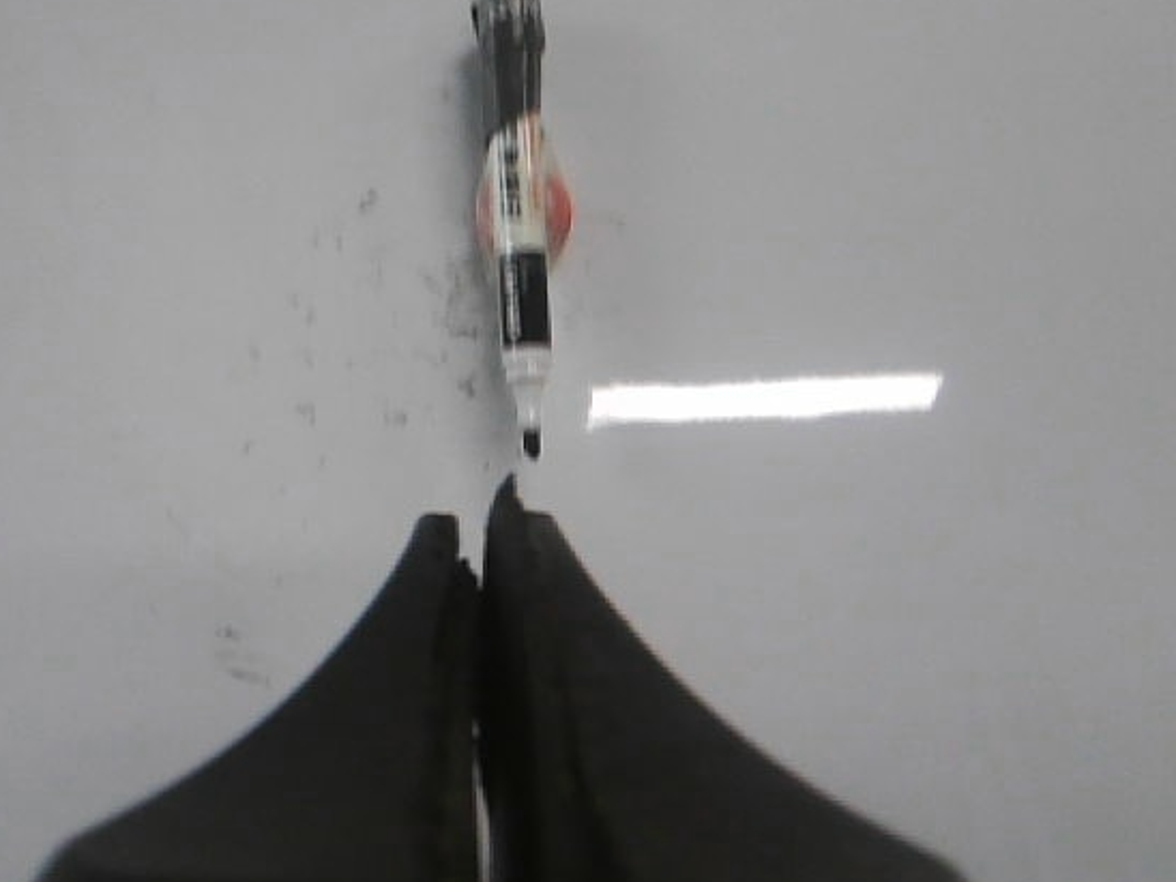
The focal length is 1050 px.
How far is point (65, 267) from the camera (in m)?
0.334
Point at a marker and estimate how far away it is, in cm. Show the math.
Location: (511, 209)
Endpoints: (477, 216), (545, 215)
Apparent size = √((545 − 477)² + (216 − 215)²) = 68 px
Physical size ≈ 2.1 cm
Distance from the camera = focal length × physical size / apparent size = 1050 × 2.1 / 68 = 32.4 cm
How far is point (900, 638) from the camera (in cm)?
31.4
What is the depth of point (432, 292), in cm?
33.0
